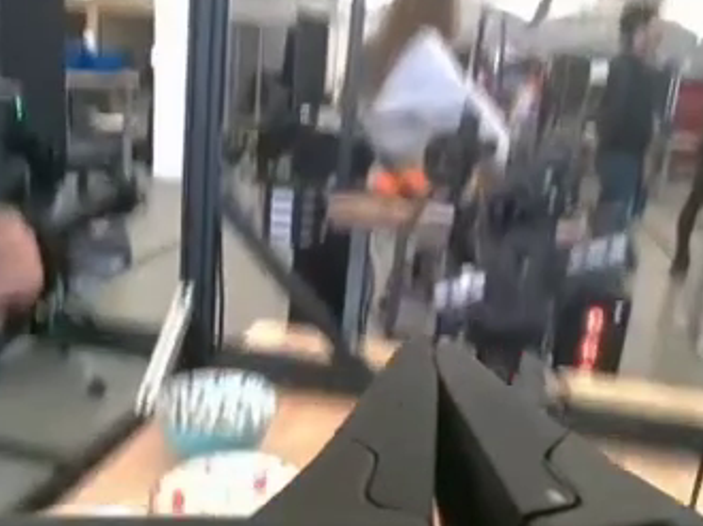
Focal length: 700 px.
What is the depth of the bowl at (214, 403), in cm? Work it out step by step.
Actual size ≈ 11.0 cm
Edges: (160, 419), (275, 401)
Size in pixels = √((275 - 160)² + (419 - 401)²) = 116 px
Depth = focal length · actual size / size in pixels = 700 · 11.0 / 116 = 66.4 cm
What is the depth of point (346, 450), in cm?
7.1
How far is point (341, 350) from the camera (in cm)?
82.2
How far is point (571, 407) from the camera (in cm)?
79.9
